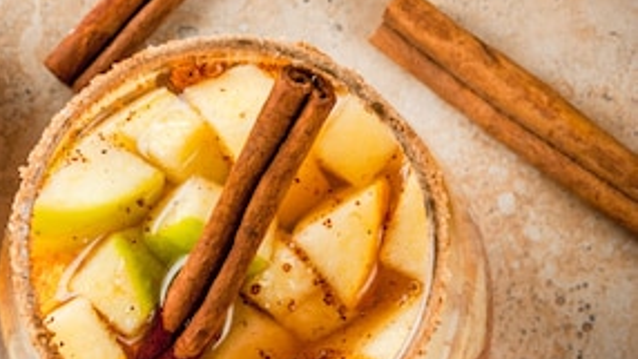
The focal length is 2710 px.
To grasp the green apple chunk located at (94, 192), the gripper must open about 1.7 cm.
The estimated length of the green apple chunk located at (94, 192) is 2.6 cm.
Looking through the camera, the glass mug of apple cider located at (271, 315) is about 51.1 cm away.
